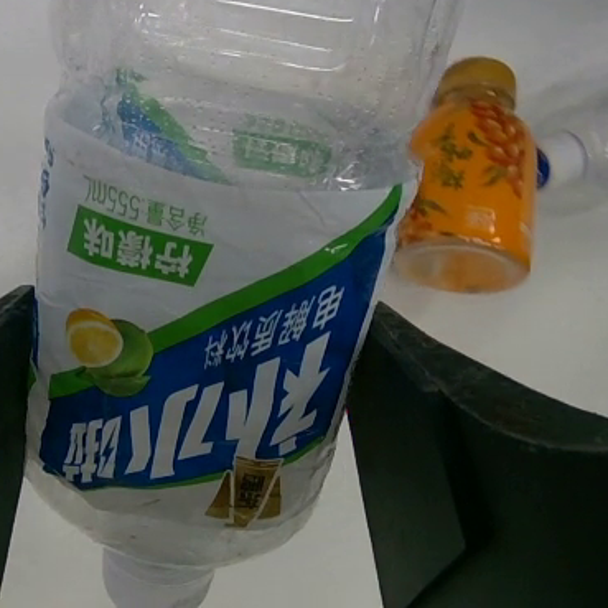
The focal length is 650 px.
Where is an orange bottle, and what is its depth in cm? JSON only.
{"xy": [465, 236], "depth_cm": 28.6}
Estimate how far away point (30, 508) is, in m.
0.279
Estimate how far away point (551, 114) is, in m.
0.394
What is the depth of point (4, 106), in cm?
28.6
